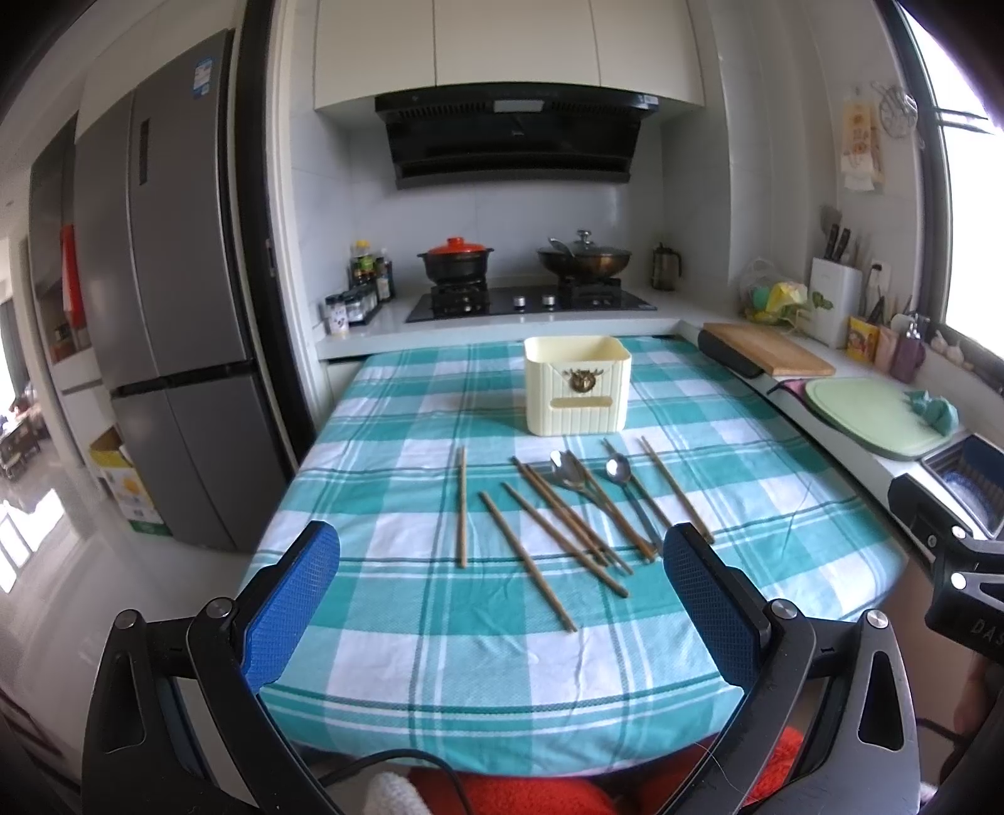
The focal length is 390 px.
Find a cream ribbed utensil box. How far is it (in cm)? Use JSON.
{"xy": [576, 377], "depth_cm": 56.6}
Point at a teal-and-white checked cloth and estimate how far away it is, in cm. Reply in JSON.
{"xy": [420, 652], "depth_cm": 29.9}
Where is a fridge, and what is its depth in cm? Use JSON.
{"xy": [182, 375], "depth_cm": 92.1}
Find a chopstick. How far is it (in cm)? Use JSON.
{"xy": [510, 536], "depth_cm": 43.1}
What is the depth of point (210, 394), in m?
0.95
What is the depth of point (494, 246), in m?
1.44
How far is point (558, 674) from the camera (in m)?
0.27
